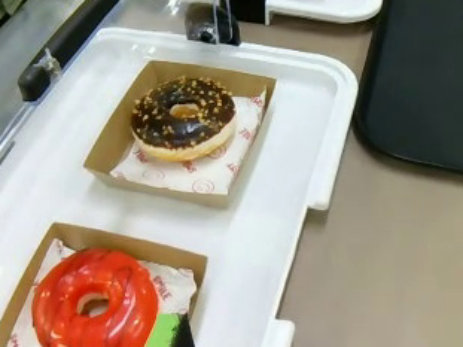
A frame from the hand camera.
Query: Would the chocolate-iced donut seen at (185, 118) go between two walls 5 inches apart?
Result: Yep.
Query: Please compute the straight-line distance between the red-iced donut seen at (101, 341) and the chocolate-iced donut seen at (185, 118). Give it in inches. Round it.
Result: The distance is about 8 inches.
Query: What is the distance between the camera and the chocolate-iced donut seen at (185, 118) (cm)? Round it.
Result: The chocolate-iced donut seen at (185, 118) sits about 46 centimetres away.
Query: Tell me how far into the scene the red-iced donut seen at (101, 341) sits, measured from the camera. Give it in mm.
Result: The depth is 317 millimetres.
